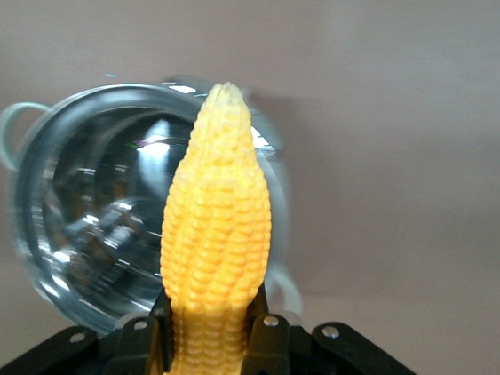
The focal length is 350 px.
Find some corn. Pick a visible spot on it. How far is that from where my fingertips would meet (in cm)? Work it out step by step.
Where the fingertips would meet: pixel (214, 293), depth ≈ 16.4 cm
Corn: pixel (216, 227), depth ≈ 12.5 cm
Forward = object depth − fingertip depth = 12.5 − 16.4 = -3.9 cm
Right of the fingertips ≈ 0.3 cm
Down from the fingertips ≈ -3.9 cm
Distance = √(forward² + right² + down²) = √((-3.9)² + 0.3² + (-3.9)²) = 5.5 cm
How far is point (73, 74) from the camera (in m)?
0.402
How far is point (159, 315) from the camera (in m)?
0.125
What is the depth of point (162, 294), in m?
0.141
